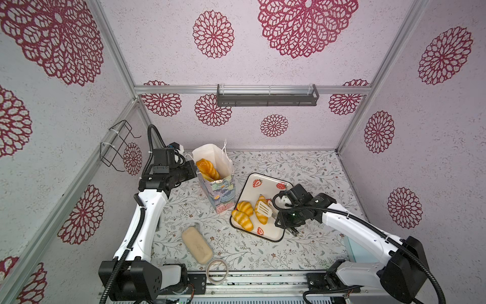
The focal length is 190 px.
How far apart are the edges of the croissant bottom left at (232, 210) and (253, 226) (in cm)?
12.5
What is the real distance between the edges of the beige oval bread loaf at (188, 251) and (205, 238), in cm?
8.6
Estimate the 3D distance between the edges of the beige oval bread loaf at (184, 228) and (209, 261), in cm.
18.5
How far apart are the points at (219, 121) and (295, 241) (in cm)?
76.7
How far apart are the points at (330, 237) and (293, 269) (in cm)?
23.9
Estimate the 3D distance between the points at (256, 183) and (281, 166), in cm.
21.1
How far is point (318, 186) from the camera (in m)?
1.066
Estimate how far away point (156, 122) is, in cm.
111.1
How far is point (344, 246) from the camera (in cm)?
85.8
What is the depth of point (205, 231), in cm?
90.5
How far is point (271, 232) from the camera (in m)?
0.885
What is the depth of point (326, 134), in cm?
119.9
